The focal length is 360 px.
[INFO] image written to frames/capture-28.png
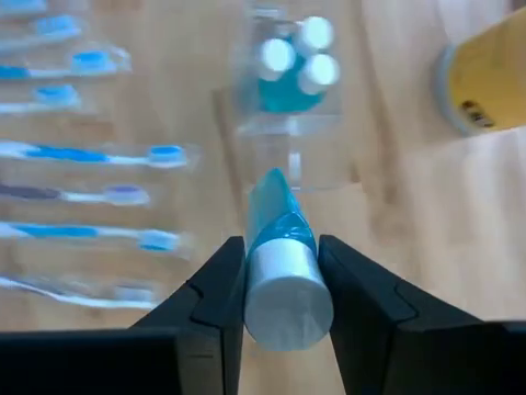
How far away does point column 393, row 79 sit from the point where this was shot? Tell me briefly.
The depth is 38.4 centimetres.
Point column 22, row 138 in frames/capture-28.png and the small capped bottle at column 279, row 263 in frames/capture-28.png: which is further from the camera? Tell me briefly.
Point column 22, row 138 in frames/capture-28.png is the more distant one.
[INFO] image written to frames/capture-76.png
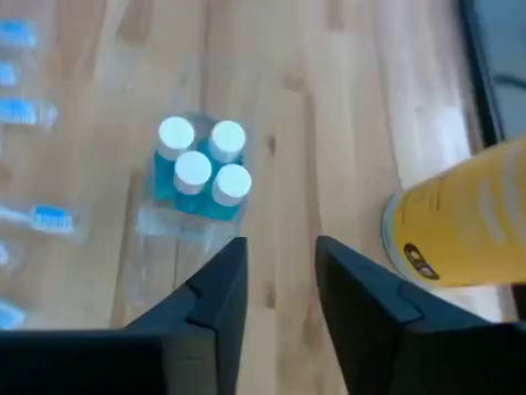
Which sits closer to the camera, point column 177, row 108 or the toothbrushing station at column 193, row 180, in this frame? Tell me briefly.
Going with the toothbrushing station at column 193, row 180.
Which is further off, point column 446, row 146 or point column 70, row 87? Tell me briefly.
Point column 446, row 146 is more distant.
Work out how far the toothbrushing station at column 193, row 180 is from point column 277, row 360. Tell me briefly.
Around 17.8 centimetres.
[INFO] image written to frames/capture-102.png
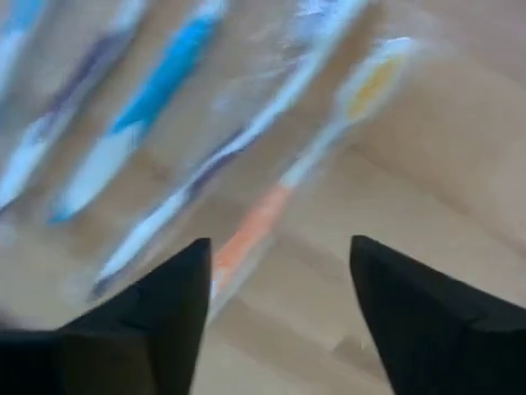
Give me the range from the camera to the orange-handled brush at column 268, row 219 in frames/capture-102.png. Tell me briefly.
Around 16.2 centimetres.
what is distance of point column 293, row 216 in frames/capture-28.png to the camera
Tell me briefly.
The depth is 12.0 centimetres.
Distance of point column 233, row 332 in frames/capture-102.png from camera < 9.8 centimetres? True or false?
false
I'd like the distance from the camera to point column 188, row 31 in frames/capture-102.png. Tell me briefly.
Its depth is about 14.2 centimetres.
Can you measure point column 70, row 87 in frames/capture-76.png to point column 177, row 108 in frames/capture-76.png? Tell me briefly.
Approximately 9.2 centimetres.
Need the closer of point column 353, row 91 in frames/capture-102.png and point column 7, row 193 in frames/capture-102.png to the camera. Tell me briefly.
Point column 353, row 91 in frames/capture-102.png, I think.
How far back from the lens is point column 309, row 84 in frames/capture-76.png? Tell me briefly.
38.5 centimetres.
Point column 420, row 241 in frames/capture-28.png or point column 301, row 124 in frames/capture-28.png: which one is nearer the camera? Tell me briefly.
Pretty sure it's point column 301, row 124 in frames/capture-28.png.
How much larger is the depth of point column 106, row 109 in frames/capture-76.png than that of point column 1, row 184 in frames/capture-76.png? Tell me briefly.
By about 4.2 centimetres.
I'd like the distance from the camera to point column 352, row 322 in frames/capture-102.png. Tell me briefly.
About 17.0 centimetres.
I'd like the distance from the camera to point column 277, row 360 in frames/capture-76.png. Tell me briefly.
Point column 277, row 360 in frames/capture-76.png sits about 30.6 centimetres away.
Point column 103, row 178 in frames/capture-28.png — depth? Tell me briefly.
The camera is 29.9 centimetres from point column 103, row 178 in frames/capture-28.png.
